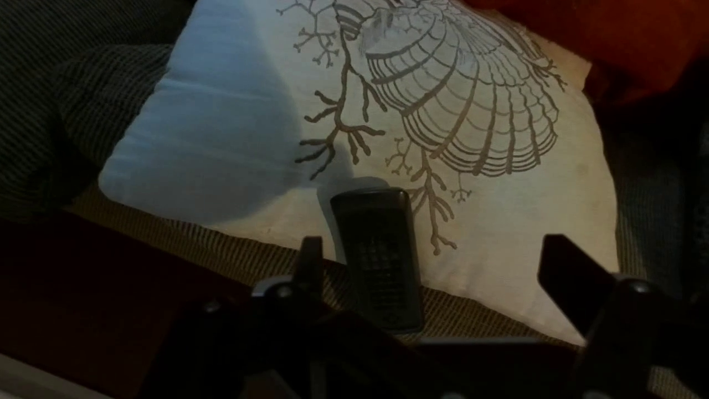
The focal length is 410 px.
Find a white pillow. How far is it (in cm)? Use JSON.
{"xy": [509, 221], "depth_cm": 30.9}
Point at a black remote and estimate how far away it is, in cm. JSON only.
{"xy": [382, 260], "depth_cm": 29.3}
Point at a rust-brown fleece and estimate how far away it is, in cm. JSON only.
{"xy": [637, 50], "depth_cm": 43.5}
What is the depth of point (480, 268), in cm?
31.0
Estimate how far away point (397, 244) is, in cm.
28.3
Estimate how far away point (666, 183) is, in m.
0.572
